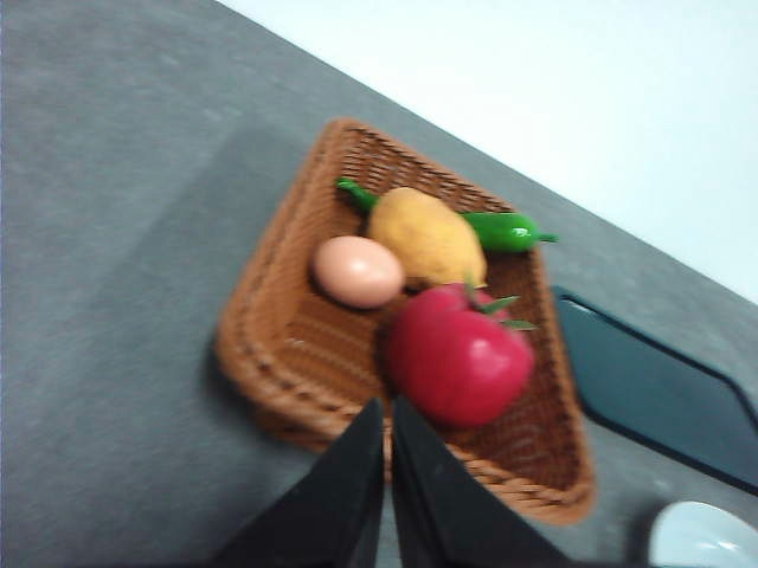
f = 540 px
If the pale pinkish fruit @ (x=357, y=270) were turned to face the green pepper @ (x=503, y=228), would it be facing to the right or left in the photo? right
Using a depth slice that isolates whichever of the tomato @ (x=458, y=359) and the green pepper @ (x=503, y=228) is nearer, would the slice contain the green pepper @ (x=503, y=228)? no
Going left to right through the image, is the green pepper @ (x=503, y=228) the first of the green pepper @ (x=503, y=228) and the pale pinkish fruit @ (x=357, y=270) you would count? no
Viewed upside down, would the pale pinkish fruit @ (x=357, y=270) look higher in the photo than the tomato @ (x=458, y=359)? no
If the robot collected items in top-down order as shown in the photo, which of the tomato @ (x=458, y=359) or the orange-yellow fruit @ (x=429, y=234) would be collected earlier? the orange-yellow fruit
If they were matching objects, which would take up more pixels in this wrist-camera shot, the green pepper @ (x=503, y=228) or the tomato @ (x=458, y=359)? the tomato
